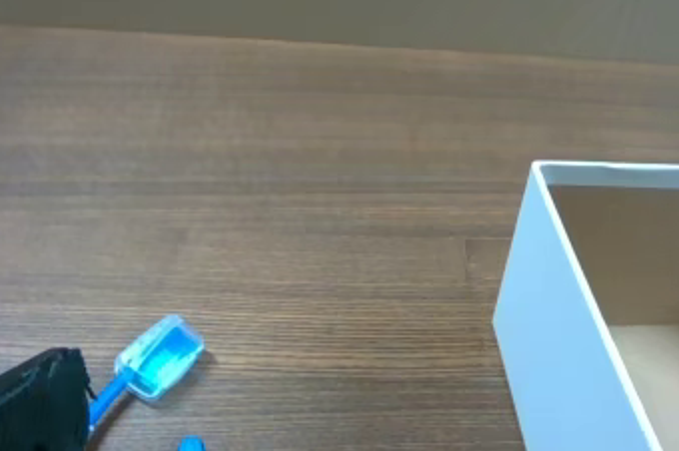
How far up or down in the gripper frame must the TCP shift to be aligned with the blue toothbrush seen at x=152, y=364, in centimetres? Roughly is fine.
14 cm down
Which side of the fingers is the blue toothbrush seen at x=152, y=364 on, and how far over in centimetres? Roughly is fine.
11 cm left
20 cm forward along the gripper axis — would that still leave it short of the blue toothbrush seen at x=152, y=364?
no
